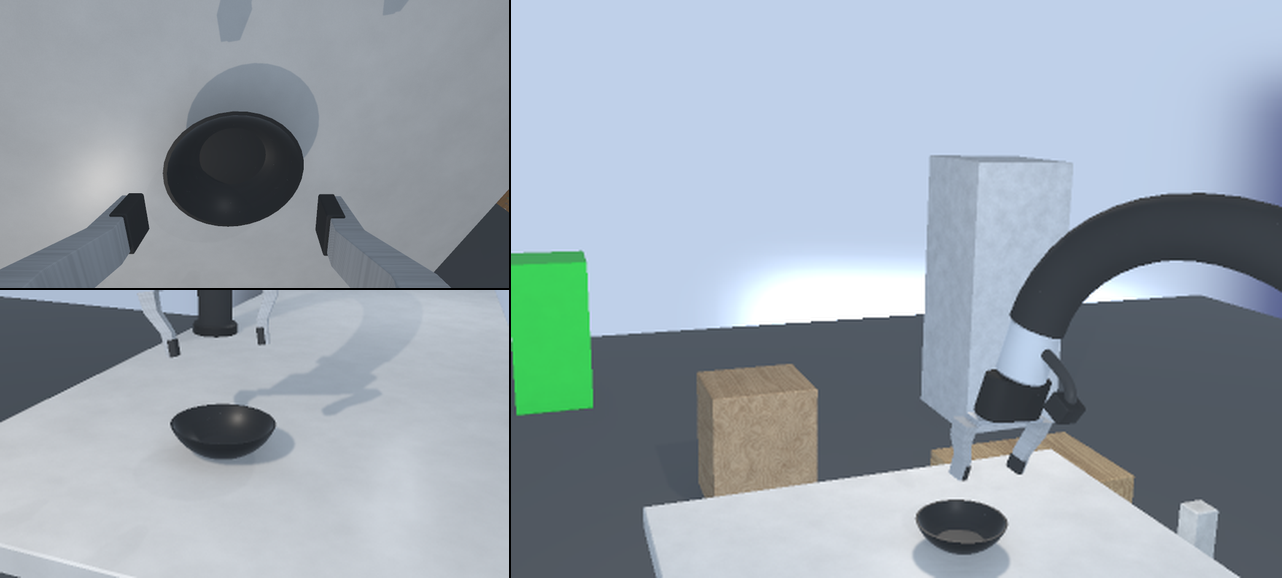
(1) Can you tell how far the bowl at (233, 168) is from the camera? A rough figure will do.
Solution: 0.24 m
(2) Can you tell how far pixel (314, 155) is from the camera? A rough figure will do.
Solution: 0.25 m
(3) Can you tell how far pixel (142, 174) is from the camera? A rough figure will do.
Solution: 0.24 m
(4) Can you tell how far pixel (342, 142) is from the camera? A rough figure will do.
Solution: 0.25 m
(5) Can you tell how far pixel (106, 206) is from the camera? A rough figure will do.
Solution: 0.25 m
